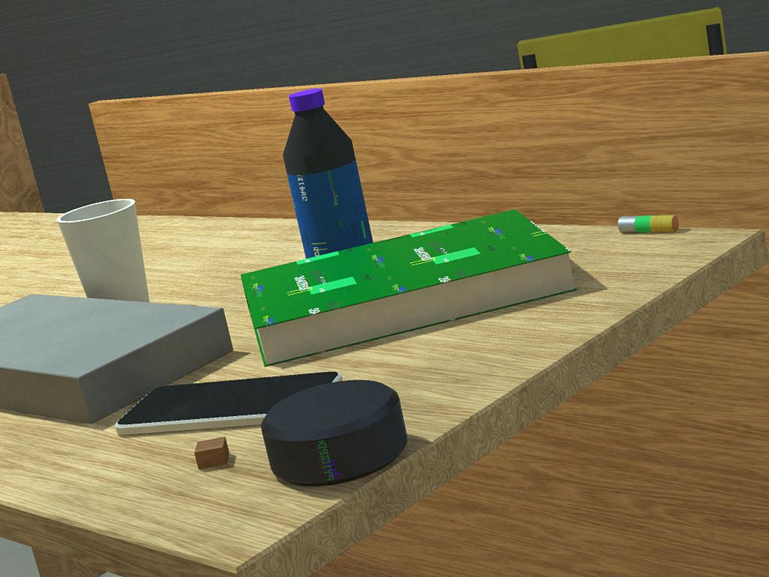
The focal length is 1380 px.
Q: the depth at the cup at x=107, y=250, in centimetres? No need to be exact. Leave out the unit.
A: 120
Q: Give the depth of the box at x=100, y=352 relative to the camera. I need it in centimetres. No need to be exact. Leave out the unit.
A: 103
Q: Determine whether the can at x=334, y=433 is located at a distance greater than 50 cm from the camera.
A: yes
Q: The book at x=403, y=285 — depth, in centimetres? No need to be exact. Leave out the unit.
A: 106
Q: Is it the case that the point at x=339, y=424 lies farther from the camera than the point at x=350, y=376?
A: no
